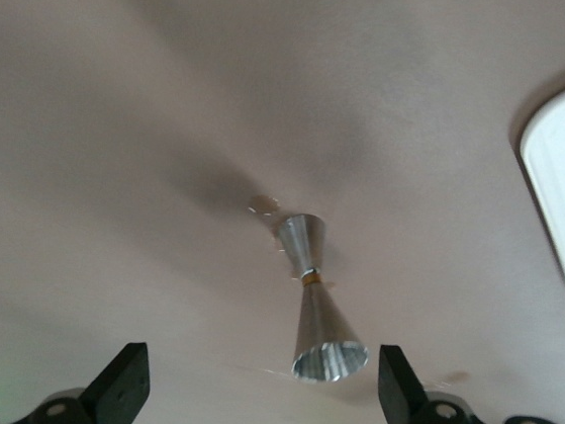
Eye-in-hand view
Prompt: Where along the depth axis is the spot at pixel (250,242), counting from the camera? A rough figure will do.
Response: 319 mm.

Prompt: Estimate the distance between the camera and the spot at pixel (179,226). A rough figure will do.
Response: 298 mm.

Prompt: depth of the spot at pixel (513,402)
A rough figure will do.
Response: 688 mm.

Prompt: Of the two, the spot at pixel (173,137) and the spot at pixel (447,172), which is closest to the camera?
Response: The spot at pixel (173,137).

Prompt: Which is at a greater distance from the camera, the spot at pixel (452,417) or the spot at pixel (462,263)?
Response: The spot at pixel (462,263).

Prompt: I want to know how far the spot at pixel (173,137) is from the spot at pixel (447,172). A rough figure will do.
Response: 199 mm.

